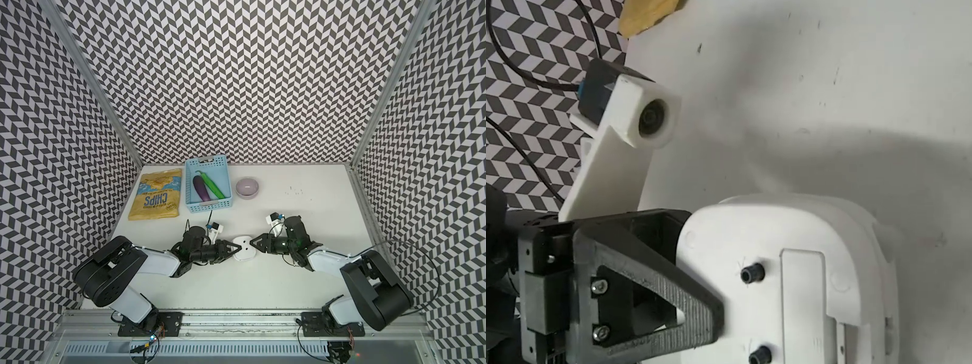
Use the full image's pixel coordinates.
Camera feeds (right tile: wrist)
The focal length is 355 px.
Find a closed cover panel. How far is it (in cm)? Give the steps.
Pixel: (803, 338)
Edges: (783, 342), (833, 340)
Apparent size = sqrt((833 - 783)^2 + (342 - 340)^2) = 50 px
Actual size ≈ 1.6 cm
Distance from the camera = focal length * actual size / apparent size = 355 * 1.6 / 50 = 11.4 cm
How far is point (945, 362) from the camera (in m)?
0.12
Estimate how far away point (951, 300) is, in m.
0.12
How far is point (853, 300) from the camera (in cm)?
10.6
